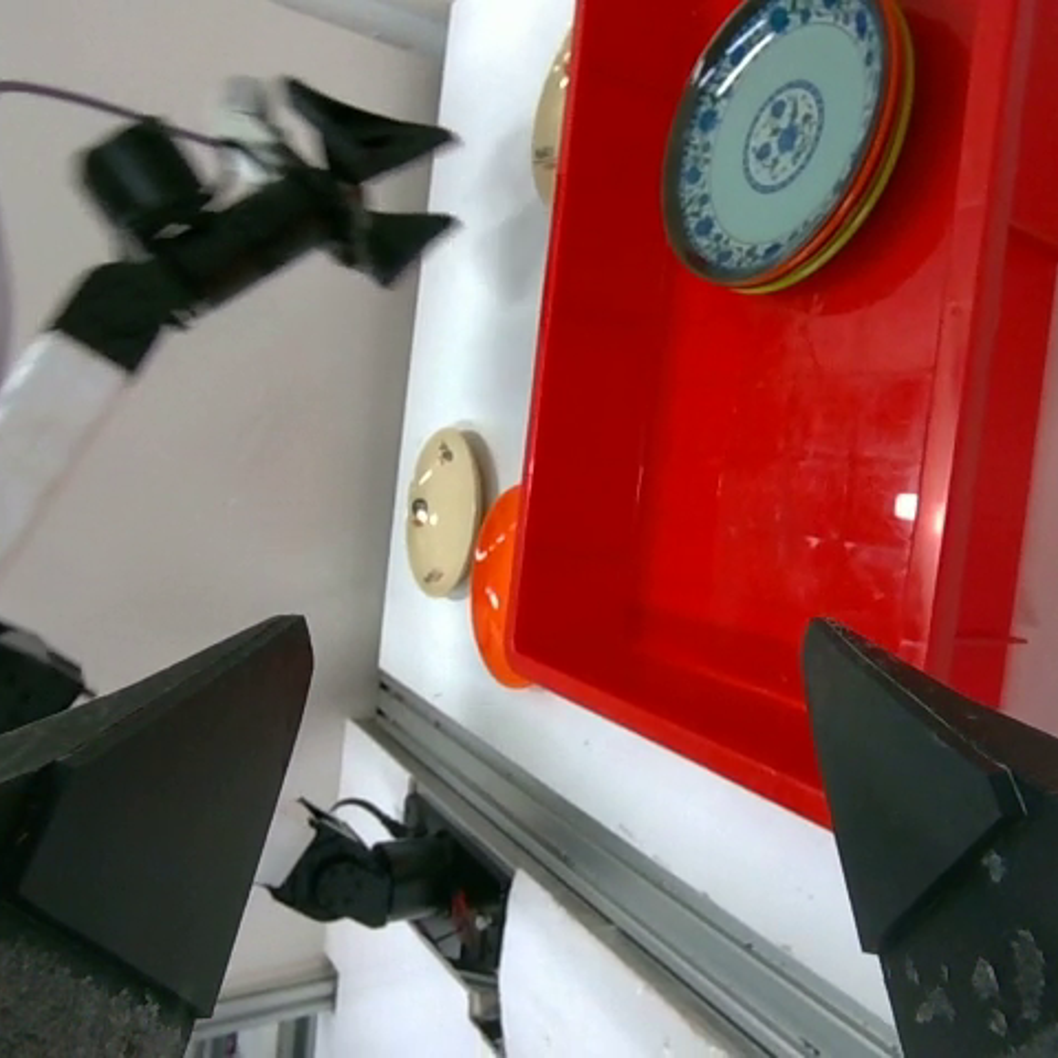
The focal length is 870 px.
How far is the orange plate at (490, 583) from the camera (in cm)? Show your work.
Real span ≈ 13.9 cm
Opposite edges: (492, 506), (503, 685)
Apparent span = sqrt((503 - 492)^2 + (685 - 506)^2) = 179 px
Depth = focal length * real span / apparent span = 870 * 13.9 / 179 = 67.6 cm
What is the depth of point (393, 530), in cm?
91.0
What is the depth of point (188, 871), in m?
0.104
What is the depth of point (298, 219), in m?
0.599
